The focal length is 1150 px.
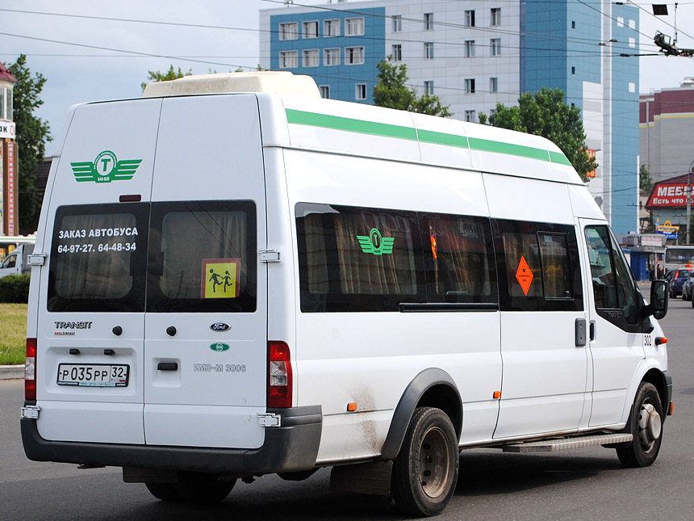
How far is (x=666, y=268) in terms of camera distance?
7805 cm

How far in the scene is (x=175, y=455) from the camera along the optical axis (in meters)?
6.57

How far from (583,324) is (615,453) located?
2215mm

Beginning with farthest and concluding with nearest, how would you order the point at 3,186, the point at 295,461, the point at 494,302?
the point at 3,186, the point at 494,302, the point at 295,461

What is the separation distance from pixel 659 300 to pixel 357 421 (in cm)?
396

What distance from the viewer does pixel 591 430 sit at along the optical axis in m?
9.29

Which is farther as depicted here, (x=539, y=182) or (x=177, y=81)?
(x=539, y=182)

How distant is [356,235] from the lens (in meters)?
7.09

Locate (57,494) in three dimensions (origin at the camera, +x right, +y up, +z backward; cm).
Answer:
(-207, -168, -824)

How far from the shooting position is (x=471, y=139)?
8402 millimetres

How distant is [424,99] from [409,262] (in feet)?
151

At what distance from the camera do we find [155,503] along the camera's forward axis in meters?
7.97

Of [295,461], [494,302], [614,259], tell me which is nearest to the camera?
[295,461]

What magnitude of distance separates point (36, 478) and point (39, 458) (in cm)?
201

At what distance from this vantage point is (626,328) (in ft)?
31.6

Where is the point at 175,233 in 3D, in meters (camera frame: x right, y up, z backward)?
(-1.02, 0.16, -6.82)

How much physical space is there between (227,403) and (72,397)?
1096mm

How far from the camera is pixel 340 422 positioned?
6.74 meters

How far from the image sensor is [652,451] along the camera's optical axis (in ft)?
32.2

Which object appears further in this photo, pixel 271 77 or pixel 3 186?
pixel 3 186

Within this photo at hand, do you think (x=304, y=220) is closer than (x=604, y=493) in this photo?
Yes

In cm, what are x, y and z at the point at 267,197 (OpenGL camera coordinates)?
(-46, 36, -660)

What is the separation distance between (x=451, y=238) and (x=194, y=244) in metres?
1.98
